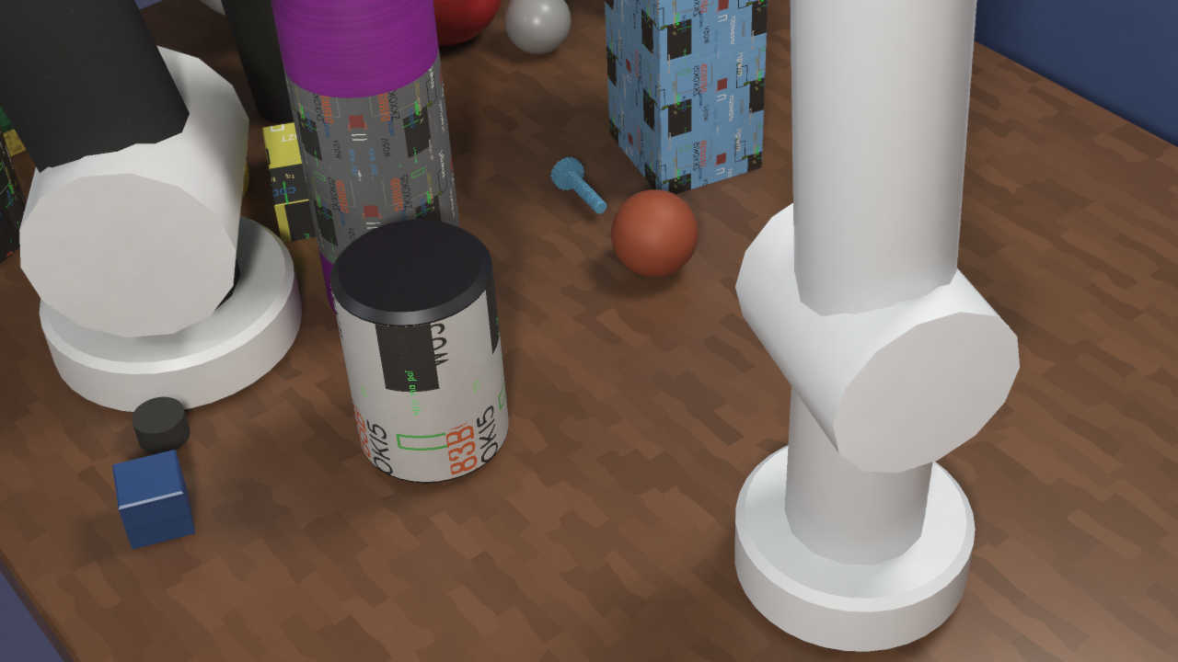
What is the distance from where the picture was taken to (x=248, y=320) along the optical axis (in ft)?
2.787

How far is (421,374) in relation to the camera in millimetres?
755

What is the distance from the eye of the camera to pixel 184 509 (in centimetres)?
77.7

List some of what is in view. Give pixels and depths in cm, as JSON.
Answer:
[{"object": "ball", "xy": [537, 24], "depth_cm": 105.7}, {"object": "cap", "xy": [160, 425], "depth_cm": 82.4}]

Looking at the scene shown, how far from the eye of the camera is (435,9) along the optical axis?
1052mm

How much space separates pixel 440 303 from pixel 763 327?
15.3 centimetres

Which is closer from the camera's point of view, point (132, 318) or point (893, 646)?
point (893, 646)

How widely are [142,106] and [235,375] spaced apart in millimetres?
150

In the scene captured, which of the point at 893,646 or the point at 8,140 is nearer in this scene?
the point at 893,646

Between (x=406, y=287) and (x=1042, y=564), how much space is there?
1.026 ft

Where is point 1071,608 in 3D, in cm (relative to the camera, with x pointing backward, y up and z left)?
(-73.7, -12.2, -21.3)

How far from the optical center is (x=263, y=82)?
1017 mm

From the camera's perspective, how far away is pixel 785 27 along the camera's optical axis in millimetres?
1100

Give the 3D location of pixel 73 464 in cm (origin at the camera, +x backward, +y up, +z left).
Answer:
(-82.7, -6.6, 25.5)

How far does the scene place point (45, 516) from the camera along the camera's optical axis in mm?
802

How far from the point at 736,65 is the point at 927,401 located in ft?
1.131

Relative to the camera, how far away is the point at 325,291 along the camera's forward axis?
0.919m
